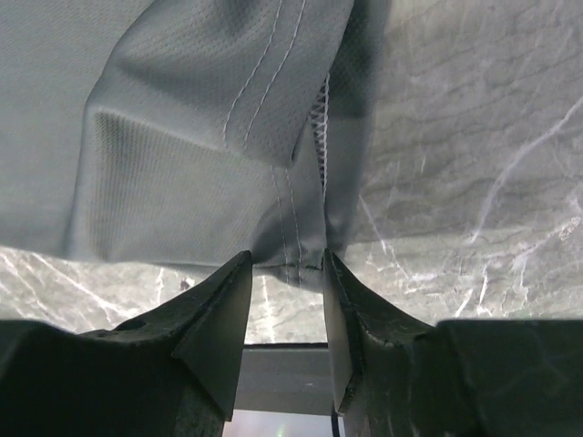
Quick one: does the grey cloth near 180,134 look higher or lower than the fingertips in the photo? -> higher
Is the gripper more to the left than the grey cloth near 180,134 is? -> no
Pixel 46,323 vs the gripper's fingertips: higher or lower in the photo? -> lower
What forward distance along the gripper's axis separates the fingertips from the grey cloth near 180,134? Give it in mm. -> 12 mm
